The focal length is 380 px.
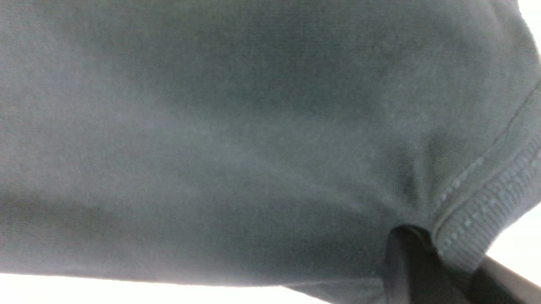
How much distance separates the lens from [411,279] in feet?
0.30

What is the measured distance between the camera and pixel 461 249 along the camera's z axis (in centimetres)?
9.1

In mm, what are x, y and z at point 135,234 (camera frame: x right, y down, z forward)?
(-46, 27, 130)

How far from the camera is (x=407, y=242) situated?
0.356 ft

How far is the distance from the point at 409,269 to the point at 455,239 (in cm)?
1.3

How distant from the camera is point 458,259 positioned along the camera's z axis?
0.09m

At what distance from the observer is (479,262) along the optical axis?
9.6cm

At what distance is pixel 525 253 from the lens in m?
0.16

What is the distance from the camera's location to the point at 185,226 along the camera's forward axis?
0.13 meters

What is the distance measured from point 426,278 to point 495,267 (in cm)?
1.9

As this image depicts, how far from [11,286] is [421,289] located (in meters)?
0.16

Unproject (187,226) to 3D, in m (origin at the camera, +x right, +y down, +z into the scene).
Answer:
(-0.028, 0.024, 0.130)

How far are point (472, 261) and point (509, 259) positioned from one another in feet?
0.29

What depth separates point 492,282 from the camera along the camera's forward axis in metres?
0.09

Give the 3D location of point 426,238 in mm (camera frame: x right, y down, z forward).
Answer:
(45, 24, 111)

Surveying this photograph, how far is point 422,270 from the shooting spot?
0.09 m
